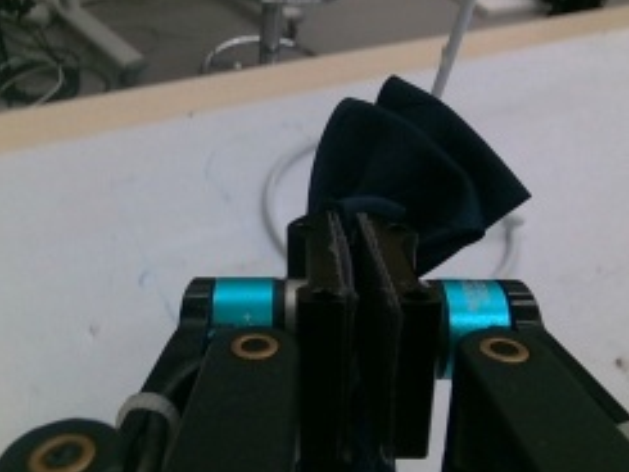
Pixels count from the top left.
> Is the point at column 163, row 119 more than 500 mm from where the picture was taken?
nope
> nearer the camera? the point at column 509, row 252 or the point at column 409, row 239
I'd say the point at column 409, row 239.
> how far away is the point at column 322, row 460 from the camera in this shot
82 mm, roughly.
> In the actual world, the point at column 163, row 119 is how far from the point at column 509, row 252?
About 232 mm, straight-line.
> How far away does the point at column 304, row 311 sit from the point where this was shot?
Maybe 80 mm.
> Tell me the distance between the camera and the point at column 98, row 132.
About 350 mm.
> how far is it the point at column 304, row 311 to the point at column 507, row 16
2329 mm
